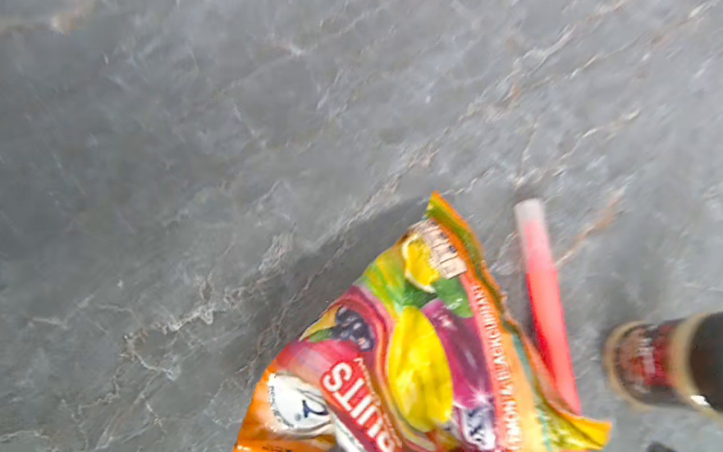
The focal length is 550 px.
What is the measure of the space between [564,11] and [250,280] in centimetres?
23.5

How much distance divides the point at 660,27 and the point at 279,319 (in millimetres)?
283

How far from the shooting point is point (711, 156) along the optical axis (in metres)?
0.298

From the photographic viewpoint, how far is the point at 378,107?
31.1 cm

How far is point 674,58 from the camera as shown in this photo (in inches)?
12.35

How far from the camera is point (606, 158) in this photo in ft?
0.984

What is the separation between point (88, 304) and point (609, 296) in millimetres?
251

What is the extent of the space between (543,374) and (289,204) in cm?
14.8

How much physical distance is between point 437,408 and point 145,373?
131mm

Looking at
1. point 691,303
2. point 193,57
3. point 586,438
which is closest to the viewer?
point 586,438

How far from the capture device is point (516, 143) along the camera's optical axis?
30.4 cm

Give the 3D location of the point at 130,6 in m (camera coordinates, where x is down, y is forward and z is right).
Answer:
(-0.113, 0.327, -0.120)

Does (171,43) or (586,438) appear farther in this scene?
(171,43)

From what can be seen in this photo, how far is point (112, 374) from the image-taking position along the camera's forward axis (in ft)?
0.934

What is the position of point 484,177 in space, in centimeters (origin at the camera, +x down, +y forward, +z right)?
(-2.5, 30.0, 6.9)

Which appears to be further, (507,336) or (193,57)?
(193,57)

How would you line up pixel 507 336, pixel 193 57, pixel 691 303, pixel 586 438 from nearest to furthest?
pixel 586 438 → pixel 507 336 → pixel 691 303 → pixel 193 57

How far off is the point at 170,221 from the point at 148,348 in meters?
0.054

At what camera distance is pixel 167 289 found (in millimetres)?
292

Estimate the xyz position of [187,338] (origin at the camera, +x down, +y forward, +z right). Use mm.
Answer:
(45, 287, -73)

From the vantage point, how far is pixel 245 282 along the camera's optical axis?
0.958 feet

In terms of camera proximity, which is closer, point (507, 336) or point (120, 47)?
point (507, 336)

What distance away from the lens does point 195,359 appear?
28.5cm
